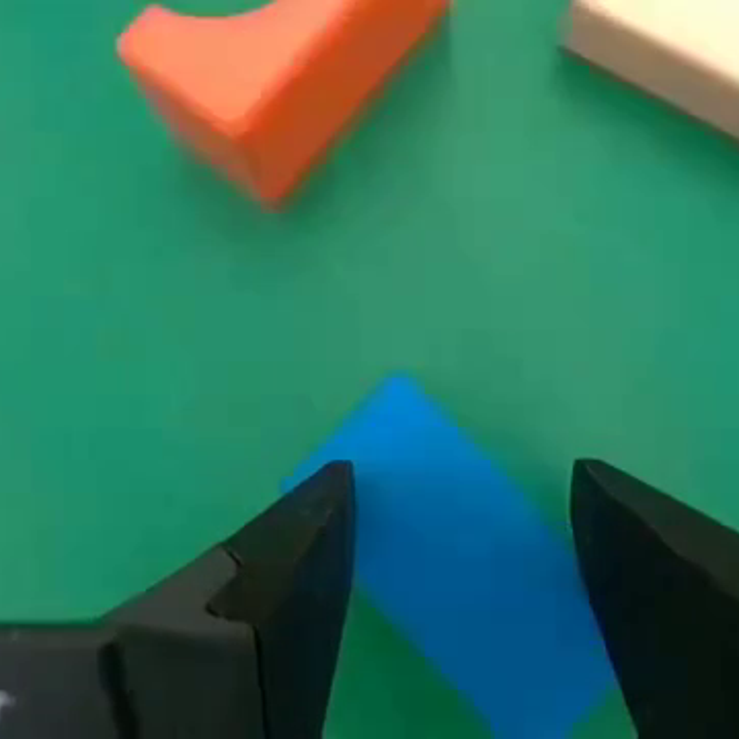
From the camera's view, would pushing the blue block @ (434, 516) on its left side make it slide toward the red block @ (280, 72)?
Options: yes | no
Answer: no
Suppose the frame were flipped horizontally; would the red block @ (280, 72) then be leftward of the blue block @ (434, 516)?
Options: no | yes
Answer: no
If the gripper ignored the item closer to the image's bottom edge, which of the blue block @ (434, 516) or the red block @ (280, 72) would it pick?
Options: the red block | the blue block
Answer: the red block
